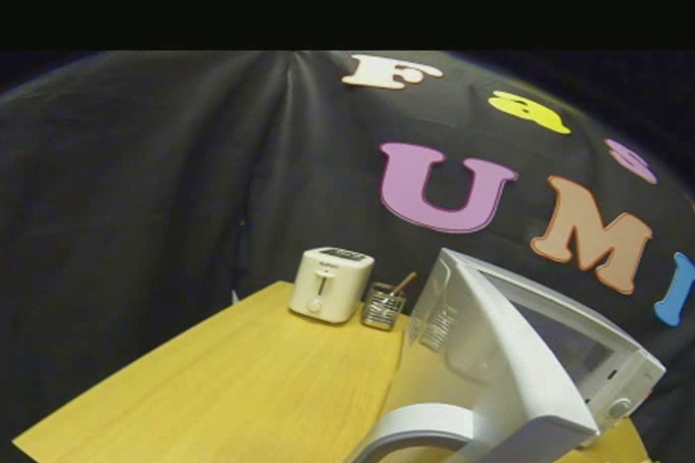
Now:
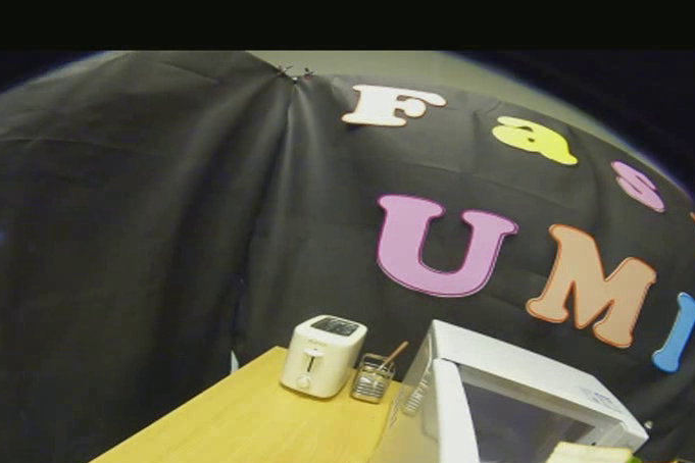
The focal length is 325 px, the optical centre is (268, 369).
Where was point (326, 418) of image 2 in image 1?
[339, 343]
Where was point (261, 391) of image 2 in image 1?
[269, 317]
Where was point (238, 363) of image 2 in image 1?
[238, 297]
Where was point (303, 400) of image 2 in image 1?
[313, 325]
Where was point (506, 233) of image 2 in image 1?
[507, 179]
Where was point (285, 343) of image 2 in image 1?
[290, 273]
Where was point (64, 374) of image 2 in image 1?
[62, 309]
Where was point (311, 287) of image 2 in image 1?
[314, 223]
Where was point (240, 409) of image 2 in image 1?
[249, 337]
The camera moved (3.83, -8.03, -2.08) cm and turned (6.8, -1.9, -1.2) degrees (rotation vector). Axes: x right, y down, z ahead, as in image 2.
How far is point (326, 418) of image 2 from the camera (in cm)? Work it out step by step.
Same point in image 1: (339, 343)
Lens distortion: too large to triangulate
Depth by eye ≈ 60.6 cm
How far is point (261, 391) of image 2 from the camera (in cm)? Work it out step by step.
Same point in image 1: (269, 317)
Lens distortion: too large to triangulate
Depth by eye ≈ 66.6 cm
